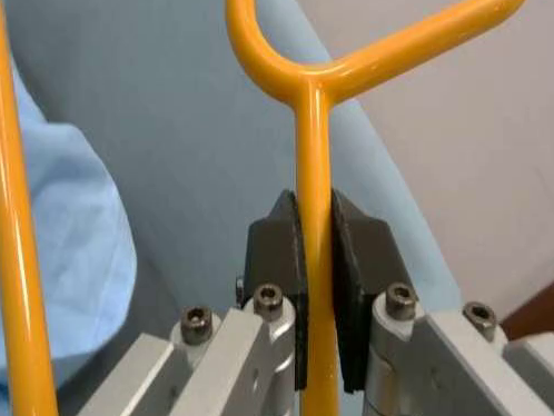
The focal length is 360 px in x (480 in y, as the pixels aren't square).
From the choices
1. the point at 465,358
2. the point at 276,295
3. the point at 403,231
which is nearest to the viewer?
the point at 465,358

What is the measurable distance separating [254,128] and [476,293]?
0.472m

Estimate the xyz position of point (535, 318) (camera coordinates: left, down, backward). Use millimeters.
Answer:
(-388, 125, -529)

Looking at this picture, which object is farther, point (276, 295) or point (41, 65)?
point (41, 65)

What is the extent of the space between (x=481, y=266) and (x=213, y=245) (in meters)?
0.489

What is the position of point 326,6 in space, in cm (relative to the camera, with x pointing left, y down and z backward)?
(-9.0, -27.5, -65.9)

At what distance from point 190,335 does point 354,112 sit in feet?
1.678

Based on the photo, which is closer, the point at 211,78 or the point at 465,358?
the point at 465,358

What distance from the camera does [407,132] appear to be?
657 millimetres

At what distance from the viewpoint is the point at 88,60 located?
573 mm

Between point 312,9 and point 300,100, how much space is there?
0.596 meters

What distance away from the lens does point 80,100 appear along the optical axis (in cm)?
58.0

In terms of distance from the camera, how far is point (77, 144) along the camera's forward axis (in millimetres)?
327

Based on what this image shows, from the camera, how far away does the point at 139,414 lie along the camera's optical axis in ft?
0.211

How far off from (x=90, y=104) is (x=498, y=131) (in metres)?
0.690

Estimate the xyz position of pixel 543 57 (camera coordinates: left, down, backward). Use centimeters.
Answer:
(-44.3, -18.8, -59.4)

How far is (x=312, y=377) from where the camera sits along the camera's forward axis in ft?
0.363

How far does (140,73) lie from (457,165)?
55.4 cm

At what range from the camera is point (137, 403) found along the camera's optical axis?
0.208ft

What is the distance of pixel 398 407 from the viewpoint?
0.280 feet

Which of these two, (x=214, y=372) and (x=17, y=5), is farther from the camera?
(x=17, y=5)

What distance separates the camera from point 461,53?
2.032ft

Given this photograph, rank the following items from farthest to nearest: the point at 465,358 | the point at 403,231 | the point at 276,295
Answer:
the point at 403,231, the point at 276,295, the point at 465,358
